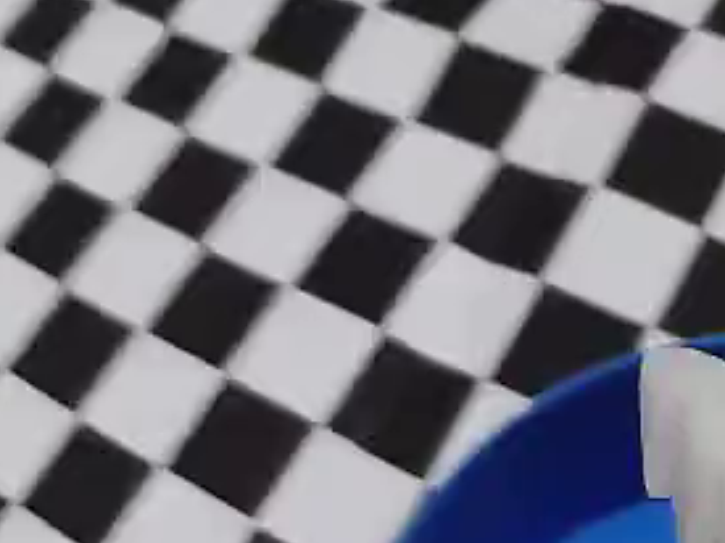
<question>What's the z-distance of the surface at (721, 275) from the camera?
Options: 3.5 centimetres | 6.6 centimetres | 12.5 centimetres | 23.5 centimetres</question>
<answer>23.5 centimetres</answer>
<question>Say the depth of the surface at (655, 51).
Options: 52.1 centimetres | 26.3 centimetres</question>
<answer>26.3 centimetres</answer>
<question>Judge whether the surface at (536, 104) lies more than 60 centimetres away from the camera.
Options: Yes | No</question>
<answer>No</answer>
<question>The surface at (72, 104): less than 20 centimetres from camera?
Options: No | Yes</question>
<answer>No</answer>
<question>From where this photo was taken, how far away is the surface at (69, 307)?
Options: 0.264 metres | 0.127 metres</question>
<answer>0.264 metres</answer>
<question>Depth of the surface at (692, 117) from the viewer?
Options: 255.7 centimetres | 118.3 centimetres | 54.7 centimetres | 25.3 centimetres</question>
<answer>25.3 centimetres</answer>
